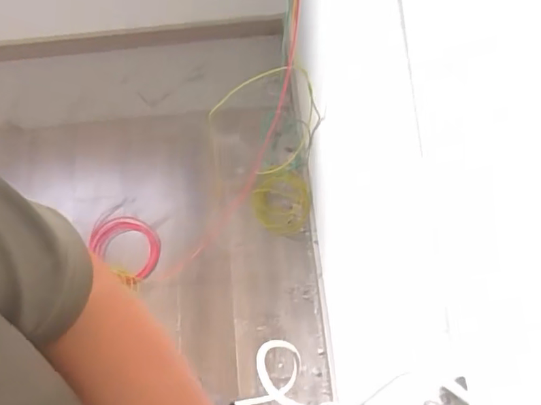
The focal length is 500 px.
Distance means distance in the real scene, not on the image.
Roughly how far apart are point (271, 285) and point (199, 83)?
65.5cm

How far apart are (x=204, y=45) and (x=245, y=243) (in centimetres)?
61.5

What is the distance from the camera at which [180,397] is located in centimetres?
34.3

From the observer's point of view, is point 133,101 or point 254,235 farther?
point 133,101

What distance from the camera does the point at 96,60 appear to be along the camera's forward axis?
5.056 feet

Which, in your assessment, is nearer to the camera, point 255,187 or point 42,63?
point 255,187

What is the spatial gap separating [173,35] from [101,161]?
0.43 meters

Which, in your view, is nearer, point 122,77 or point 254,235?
point 254,235

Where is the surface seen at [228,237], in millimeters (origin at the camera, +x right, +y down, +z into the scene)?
(-112, 95, 1344)

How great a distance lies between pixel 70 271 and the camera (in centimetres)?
29.6

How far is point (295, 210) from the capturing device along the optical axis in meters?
1.30

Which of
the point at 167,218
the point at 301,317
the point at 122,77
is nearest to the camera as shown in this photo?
the point at 301,317

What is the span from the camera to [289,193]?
1.30 m

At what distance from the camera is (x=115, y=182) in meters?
1.46

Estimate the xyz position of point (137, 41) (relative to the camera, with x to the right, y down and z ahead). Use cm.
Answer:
(-40.0, -48.7, 150.4)

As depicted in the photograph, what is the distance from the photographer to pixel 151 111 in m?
1.53

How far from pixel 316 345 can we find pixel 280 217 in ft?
1.11

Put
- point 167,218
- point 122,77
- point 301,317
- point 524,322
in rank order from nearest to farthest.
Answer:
point 524,322 → point 301,317 → point 167,218 → point 122,77

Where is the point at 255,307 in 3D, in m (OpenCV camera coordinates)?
(-0.039, 0.274, 1.290)

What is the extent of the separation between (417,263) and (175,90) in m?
0.91

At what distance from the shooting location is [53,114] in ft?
4.96

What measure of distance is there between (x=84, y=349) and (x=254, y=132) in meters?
1.16

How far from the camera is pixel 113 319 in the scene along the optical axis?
319 mm
